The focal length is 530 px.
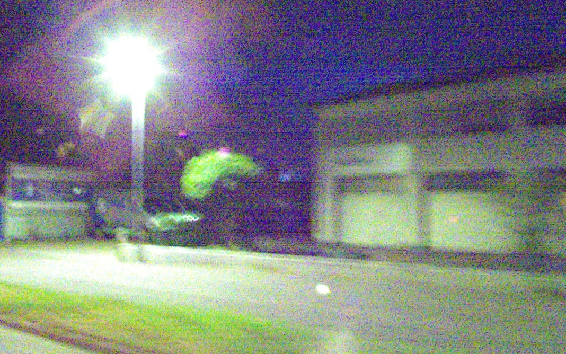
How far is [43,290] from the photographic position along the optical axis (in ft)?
32.0

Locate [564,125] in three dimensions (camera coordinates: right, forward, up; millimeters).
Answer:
(9104, 18257, 1602)

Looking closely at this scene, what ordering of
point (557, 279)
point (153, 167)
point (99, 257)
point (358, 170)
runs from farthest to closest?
point (153, 167) → point (358, 170) → point (99, 257) → point (557, 279)

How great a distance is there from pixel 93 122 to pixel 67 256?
2212 cm

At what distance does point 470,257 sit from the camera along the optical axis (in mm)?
18432

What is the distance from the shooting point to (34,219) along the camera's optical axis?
2621cm

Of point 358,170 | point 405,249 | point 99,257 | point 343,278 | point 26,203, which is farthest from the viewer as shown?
point 26,203

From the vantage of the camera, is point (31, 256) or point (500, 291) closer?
point (500, 291)

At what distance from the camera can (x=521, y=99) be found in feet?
62.8

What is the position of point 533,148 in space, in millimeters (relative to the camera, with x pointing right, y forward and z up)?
(8406, 18783, 895)

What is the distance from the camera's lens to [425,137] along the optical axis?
21.2 metres

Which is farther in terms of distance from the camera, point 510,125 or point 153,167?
point 153,167

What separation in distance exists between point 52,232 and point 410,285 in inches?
872

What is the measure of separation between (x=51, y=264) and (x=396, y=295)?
1182cm

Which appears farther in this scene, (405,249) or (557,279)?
(405,249)

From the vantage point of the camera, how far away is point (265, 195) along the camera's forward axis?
17.2m

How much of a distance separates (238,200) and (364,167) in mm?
7793

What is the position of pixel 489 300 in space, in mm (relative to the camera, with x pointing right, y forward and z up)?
(3350, 8885, -1959)

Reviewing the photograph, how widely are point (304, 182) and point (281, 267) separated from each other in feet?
145

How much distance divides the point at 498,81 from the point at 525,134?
6.54ft

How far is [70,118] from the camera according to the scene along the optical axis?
4310 cm

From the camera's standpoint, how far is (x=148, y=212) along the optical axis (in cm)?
2515

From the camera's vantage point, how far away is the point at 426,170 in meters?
21.0
